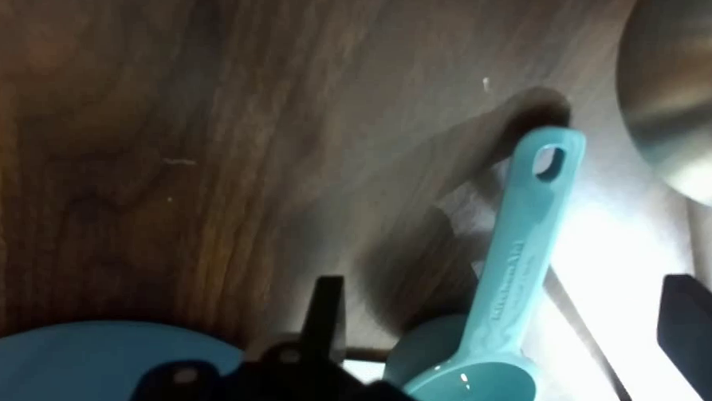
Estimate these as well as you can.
teal measuring cup position in the image - (519, 263)
pixel of the tabletop - (80, 168)
the surface at (537, 312) range from camera - 9.7 inches
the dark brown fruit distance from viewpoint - not in view
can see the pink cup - no
